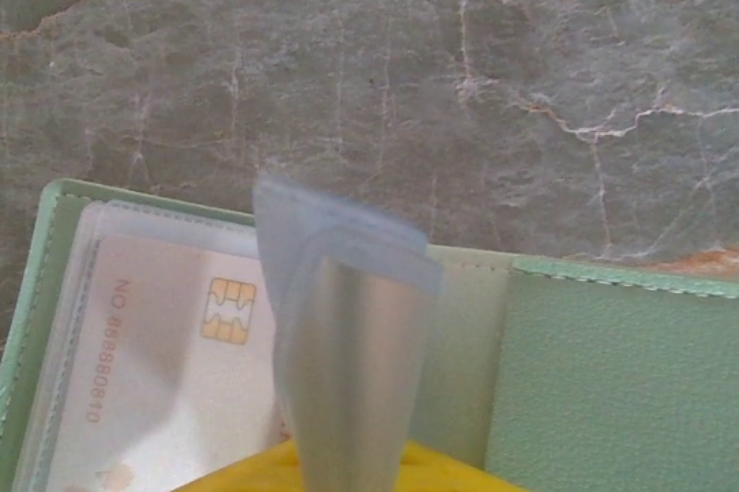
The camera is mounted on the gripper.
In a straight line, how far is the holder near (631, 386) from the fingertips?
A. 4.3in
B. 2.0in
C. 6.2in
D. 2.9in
B
